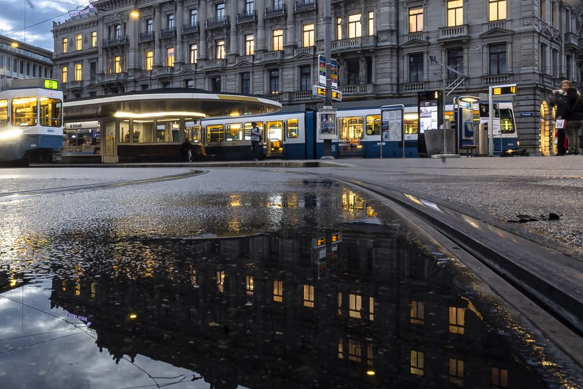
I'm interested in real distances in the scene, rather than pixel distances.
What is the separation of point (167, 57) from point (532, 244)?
44.8m

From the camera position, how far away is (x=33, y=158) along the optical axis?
653 inches

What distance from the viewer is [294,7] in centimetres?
3904

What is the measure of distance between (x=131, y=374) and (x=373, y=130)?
26700 millimetres

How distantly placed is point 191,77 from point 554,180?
39.0 metres

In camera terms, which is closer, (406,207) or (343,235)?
(343,235)

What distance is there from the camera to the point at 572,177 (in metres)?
6.94

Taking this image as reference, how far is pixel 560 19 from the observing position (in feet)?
126

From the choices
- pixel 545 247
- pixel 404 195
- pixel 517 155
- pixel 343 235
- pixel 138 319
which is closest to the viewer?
pixel 138 319

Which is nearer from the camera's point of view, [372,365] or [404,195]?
[372,365]

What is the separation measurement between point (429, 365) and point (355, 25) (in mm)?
38965

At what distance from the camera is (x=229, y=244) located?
8.23ft

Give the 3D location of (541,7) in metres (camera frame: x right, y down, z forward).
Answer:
(14.41, -11.19, 34.95)

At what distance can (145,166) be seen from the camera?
15989 mm

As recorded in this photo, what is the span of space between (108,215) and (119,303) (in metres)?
2.20

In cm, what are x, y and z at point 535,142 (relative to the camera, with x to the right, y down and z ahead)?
(1344, -309, 3404)

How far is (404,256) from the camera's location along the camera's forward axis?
2383 millimetres

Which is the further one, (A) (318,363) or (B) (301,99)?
(B) (301,99)

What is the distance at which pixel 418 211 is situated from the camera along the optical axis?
13.2ft

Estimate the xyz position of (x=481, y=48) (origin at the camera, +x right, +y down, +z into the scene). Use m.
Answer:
(11.07, -8.86, 34.98)

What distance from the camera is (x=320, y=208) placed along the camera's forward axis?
431cm

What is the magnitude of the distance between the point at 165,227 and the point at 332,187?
4.20 meters

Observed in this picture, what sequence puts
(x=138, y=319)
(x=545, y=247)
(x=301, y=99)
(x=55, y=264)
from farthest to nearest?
(x=301, y=99)
(x=545, y=247)
(x=55, y=264)
(x=138, y=319)
